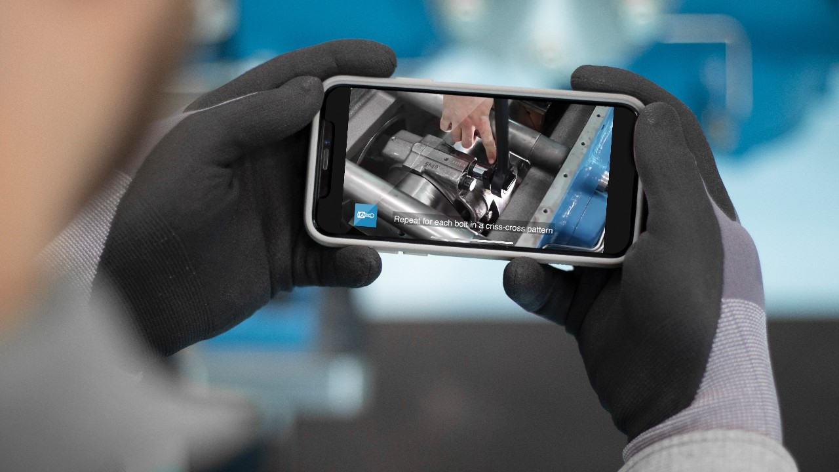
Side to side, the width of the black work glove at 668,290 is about 104 mm.
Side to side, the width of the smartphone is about 82 mm.
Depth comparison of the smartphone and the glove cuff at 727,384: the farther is the smartphone.
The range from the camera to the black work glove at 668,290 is 323 mm.
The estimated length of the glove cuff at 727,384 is 85 mm.
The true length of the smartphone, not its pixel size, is 159 mm.
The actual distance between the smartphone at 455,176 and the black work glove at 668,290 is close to 115 mm.
